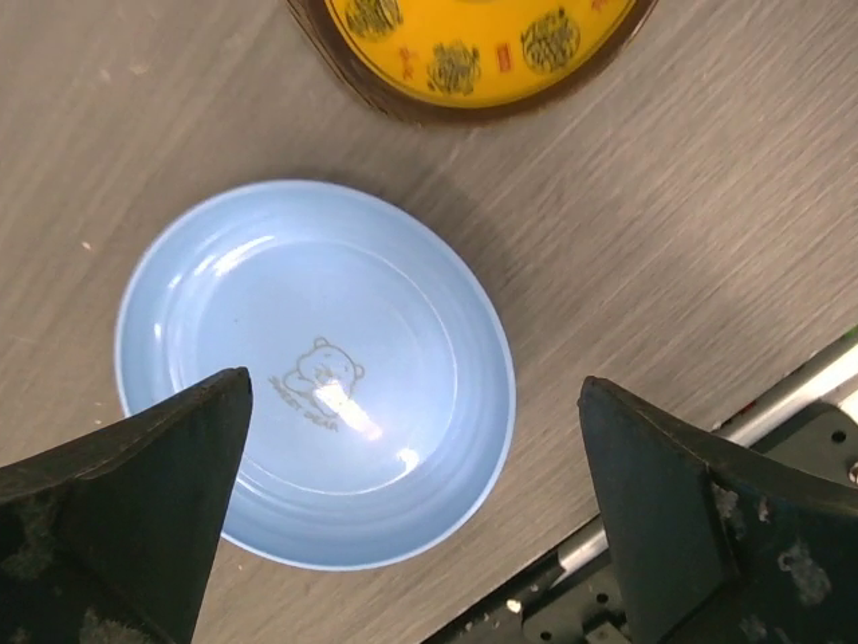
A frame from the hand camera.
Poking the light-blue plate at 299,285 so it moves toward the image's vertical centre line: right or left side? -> left
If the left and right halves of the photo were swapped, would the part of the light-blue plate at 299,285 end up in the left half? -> no
